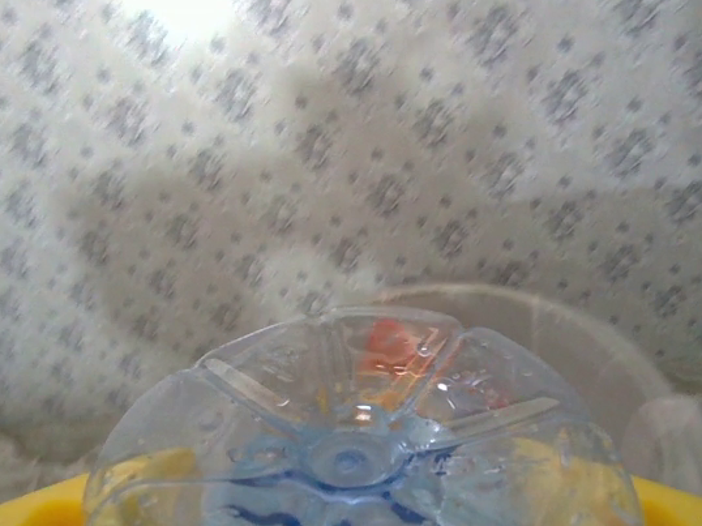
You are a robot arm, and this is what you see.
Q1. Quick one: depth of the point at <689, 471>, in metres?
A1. ~0.248 m

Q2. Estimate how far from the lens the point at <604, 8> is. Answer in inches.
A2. ~16.3 in

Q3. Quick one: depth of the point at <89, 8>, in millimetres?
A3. ~441 mm

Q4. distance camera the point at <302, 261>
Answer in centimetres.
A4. ~58.3 cm

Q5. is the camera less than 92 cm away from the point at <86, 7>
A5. yes

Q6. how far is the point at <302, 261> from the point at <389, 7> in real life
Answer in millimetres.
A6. ~276 mm

